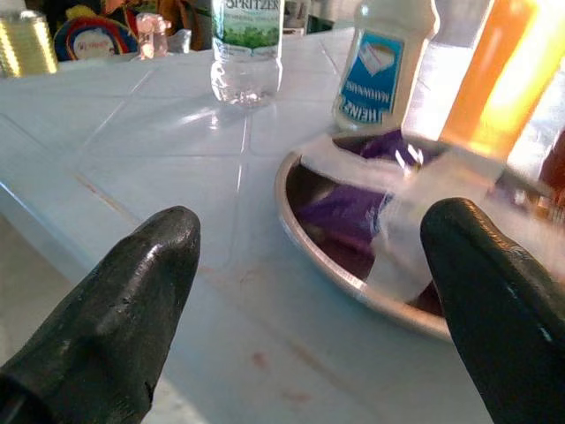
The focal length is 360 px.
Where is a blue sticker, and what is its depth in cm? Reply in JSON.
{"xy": [367, 93], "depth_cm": 26.9}
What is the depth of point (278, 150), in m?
0.266
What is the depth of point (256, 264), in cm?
17.1
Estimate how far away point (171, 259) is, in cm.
7.9
